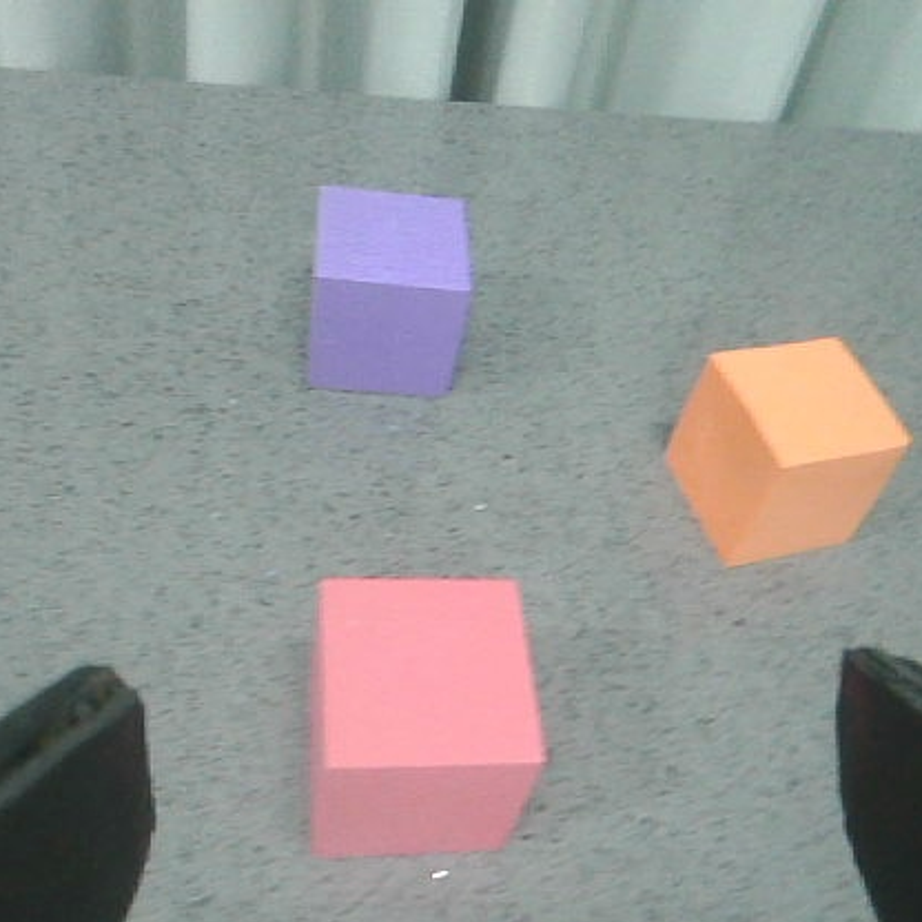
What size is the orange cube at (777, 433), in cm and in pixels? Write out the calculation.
Real size ≈ 9.5 cm
Edge pixels: (728, 350), (843, 542)
Apparent size = √((843 − 728)² + (542 − 350)²) = 224 px
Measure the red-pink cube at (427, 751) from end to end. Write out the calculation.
Real size ≈ 8.3 cm
Edge pixels: (427, 579), (427, 852)
Apparent size = 852 − 579 = 273 px
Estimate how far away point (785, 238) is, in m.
0.59
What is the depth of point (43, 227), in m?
0.49
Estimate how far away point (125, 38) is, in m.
0.59
